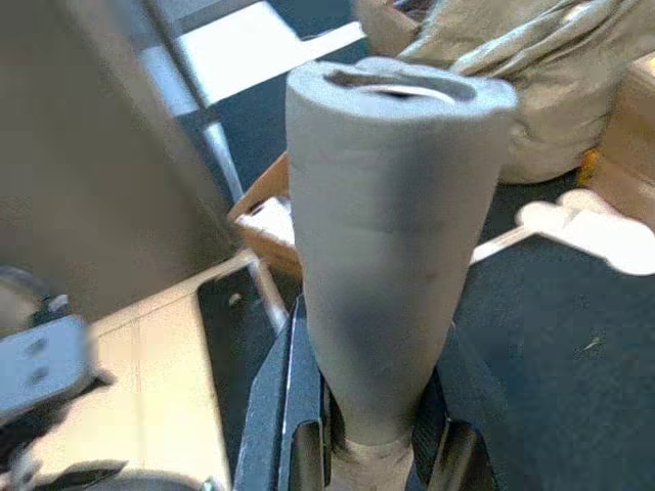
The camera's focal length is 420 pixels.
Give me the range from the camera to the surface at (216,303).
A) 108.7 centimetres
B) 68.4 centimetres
A
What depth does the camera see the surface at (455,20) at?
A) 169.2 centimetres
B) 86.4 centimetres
B
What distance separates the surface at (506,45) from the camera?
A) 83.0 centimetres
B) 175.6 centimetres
A
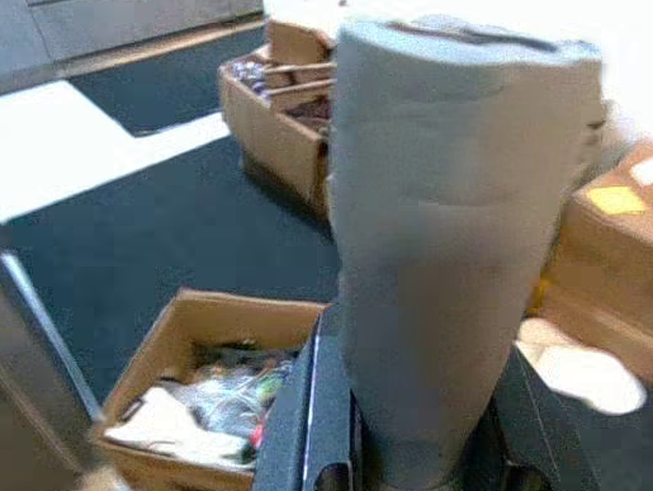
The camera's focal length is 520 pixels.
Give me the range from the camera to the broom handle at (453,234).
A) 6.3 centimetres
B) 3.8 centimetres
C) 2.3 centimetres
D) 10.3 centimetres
A
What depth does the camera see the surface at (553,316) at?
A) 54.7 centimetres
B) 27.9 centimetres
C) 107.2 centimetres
C
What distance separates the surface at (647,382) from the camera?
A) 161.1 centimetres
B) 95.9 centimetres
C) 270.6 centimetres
B
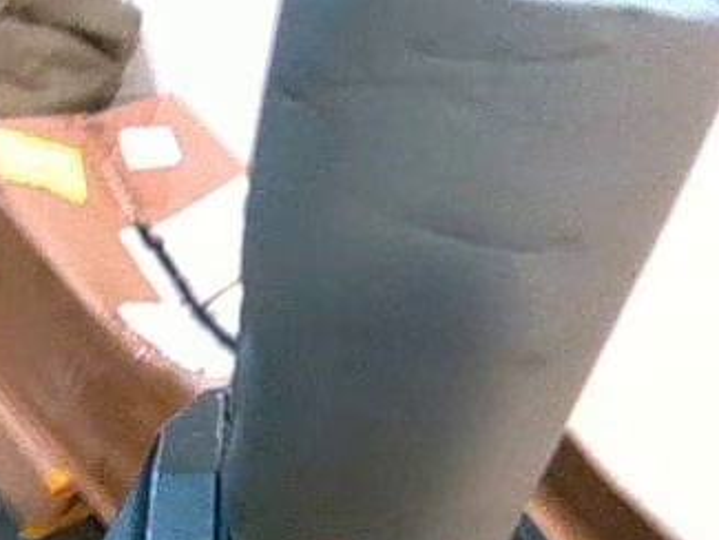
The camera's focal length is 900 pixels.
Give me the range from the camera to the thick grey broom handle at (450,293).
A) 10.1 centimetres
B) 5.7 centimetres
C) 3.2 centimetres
B
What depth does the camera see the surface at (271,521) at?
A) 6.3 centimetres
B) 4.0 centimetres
A
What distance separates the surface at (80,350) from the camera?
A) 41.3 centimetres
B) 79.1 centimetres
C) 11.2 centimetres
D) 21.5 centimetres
B
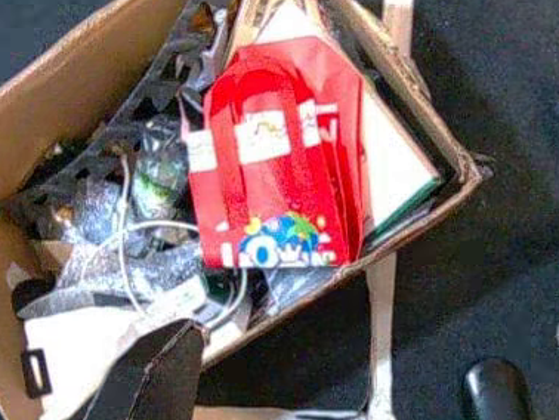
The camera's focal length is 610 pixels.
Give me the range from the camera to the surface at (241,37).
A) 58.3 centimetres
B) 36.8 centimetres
A
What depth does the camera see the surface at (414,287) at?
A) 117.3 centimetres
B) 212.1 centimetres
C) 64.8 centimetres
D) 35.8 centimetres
C
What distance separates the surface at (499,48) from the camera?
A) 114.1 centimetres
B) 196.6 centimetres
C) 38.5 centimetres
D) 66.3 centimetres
D
